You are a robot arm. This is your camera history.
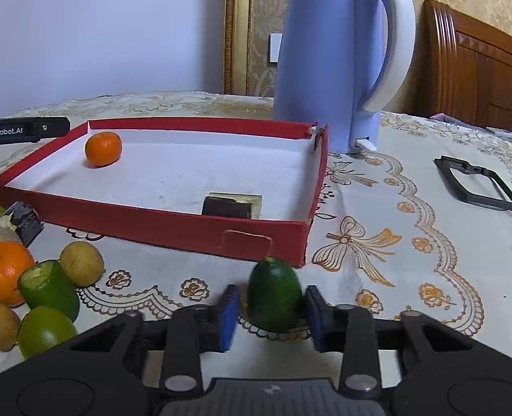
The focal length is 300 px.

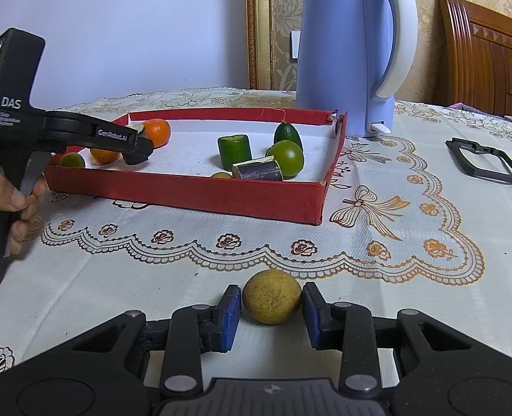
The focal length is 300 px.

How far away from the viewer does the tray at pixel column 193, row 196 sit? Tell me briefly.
Looks like 246 millimetres.

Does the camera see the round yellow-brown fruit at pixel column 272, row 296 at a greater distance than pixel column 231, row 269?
nope

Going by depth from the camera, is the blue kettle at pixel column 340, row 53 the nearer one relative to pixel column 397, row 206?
nope

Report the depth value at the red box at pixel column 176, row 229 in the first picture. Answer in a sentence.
The red box at pixel column 176, row 229 in the first picture sits about 197 millimetres away.

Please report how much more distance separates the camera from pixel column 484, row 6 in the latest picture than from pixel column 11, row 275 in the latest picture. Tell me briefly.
About 528 millimetres.

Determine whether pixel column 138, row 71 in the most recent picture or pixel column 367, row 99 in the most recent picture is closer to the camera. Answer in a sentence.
Pixel column 367, row 99 in the most recent picture is closer.

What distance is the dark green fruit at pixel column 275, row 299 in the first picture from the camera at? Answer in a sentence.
Its depth is about 129 millimetres.

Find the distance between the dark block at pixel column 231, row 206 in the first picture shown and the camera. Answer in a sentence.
I'd say 196 millimetres.

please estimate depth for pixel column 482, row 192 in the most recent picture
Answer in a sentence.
The camera is 259 millimetres from pixel column 482, row 192 in the most recent picture.

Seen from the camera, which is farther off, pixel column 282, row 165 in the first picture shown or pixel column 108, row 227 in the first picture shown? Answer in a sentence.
Pixel column 282, row 165 in the first picture shown sits farther back.

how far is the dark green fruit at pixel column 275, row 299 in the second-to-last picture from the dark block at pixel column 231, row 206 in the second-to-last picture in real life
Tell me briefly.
82 millimetres or so.

